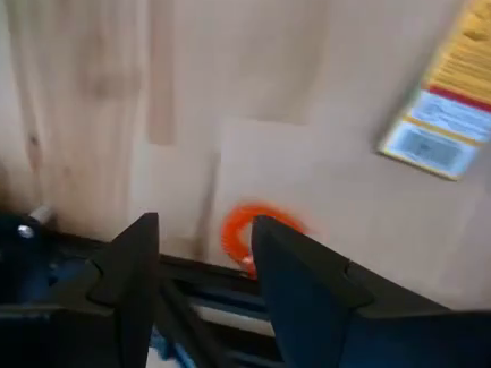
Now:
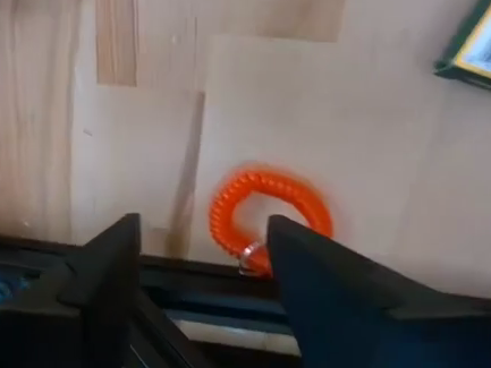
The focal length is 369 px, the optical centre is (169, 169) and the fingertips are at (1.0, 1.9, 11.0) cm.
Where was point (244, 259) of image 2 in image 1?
[244, 266]
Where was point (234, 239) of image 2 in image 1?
[237, 251]
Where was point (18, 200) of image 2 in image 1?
[92, 214]
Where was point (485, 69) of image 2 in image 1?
[400, 155]
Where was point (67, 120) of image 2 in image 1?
[126, 165]
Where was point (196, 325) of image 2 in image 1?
[212, 310]
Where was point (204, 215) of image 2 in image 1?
[217, 233]
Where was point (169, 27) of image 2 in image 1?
[195, 111]
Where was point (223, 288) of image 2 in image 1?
[230, 285]
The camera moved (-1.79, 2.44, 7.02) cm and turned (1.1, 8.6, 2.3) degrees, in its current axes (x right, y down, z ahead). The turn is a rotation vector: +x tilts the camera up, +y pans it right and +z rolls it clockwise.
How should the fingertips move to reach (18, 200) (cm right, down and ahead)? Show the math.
Same point in image 1: (92, 214)
Lens distortion: small
With the camera's turn undone = (92, 214) rotated by (-1.1, -8.6, -2.3) degrees = (34, 228)
Shift in y = 228 - 200 = 28 px
Pixels from centre = 228 - 169 = 59 px
Depth = (focal length * move down - pixels from centre * move ahead) / shift = (369 * 2.44 - 59 * 7.02) / 28 = (900.36 - 414.18) / 28 = 486.18 / 28 = 17.4 cm
Right of the camera = (x - centre x) * depth / focal length = (18 - 169) * 17.4 / 369 = -7.1 cm
Down from the camera = (y - centre y) * depth / focal length = (200 - 169) * 17.4 / 369 = 1.5 cm
Offset = (right, down, depth) - fingertips = (-7.1, 1.5, 17.4) - (1.0, 1.9, 11.0) = (-8.1, -0.4, 6.4) cm
Would closing now pinch that exact spot? no
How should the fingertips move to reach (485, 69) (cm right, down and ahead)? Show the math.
Same point in image 1: (400, 155)
Lens distortion: small
With the camera's turn undone = (400, 155) rotated by (-1.1, -8.6, -2.3) degrees = (328, 155)
Shift in x = 328 - 485 = -157 px
Pixels from centre = 328 - 169 = 159 px
Depth = (focal length * move right - pixels from centre * move ahead) / shift = (369 * (-1.79) - 159 * 7.02) / (-157) = (-660.51 - 1116.18) / (-157) = -1776.69 / (-157) = 11.3 cm
Right of the camera ~ 9.9 cm
Down from the camera ~ -3.1 cm
Offset = (right, down, depth) - fingertips = (9.9, -3.1, 11.3) - (1.0, 1.9, 11.0) = (8.9, -5.0, 0.3) cm
Would closing now pinch that exact spot? no
